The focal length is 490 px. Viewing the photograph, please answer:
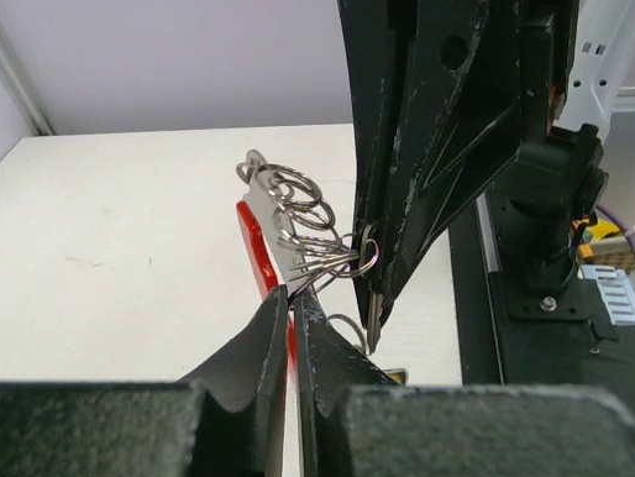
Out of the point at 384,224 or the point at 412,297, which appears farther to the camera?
the point at 412,297

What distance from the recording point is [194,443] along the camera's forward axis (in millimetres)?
32

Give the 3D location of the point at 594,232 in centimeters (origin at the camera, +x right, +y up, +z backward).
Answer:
(29.3, 0.6, -52.3)

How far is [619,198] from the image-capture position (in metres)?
0.56

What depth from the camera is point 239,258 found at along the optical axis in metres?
0.55

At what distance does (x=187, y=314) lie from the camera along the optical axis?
1.644ft

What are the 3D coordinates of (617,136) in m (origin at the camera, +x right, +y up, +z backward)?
(0.383, 0.130, -0.634)

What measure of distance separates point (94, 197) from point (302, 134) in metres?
0.31

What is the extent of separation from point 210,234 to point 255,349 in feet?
1.66

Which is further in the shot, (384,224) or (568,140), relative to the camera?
(568,140)

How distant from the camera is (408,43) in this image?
15.0 centimetres

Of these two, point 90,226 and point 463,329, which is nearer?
point 463,329

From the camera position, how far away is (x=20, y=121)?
81.3 centimetres

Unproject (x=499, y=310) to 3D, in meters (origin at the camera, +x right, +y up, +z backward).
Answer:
(0.173, -0.069, -0.467)

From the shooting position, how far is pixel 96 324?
0.50 m

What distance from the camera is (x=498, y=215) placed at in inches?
20.85

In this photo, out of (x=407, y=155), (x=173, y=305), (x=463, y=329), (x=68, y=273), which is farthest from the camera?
(x=68, y=273)

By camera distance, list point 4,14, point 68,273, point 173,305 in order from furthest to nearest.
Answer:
point 4,14, point 68,273, point 173,305

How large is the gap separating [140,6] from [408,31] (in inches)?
26.40

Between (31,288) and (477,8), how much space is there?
0.58m

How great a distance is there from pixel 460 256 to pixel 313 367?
46.5 cm

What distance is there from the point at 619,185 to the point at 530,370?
28.2 centimetres

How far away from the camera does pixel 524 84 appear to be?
16.6 cm
